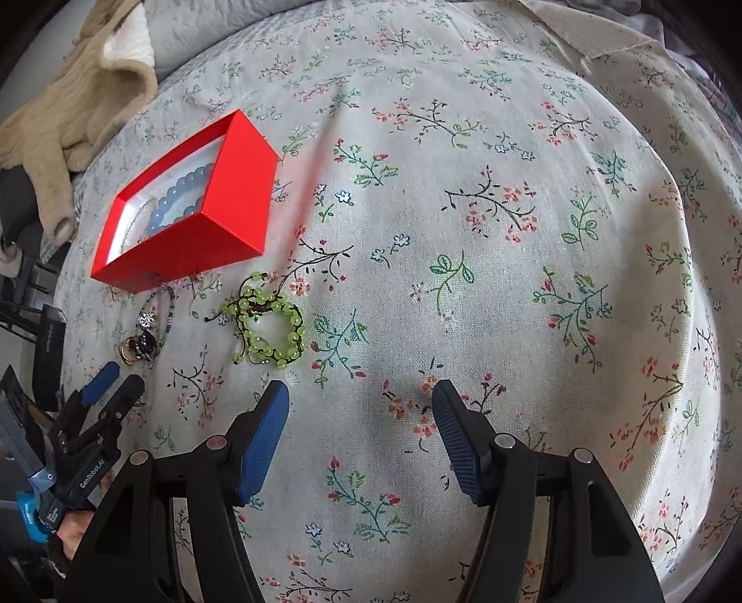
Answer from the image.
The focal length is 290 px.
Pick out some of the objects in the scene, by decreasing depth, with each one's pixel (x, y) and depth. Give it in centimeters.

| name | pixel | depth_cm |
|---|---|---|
| blue bead bracelet | [197, 178] | 16.2 |
| green bead bracelet | [252, 302] | 15.9 |
| red box | [203, 205] | 12.2 |

